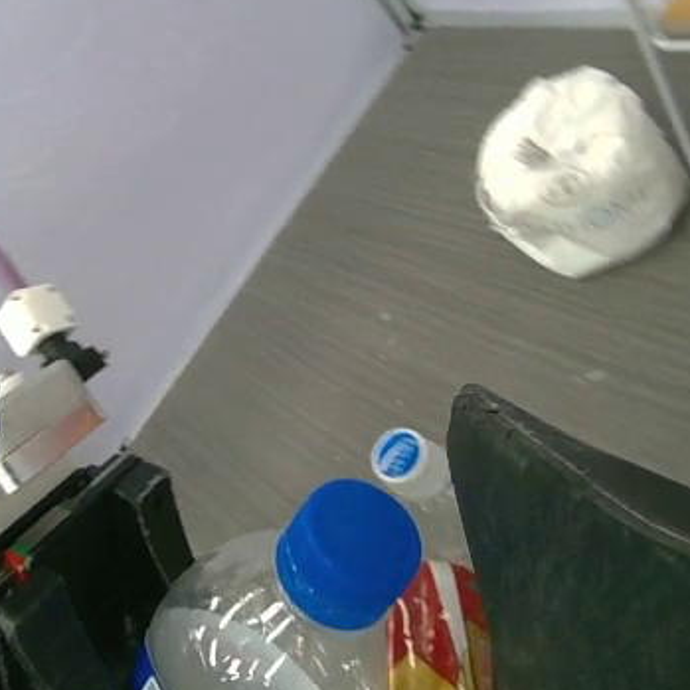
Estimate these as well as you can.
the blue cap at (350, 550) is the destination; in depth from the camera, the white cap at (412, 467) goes closer
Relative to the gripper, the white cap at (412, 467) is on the right.
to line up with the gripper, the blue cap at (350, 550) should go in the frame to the left.
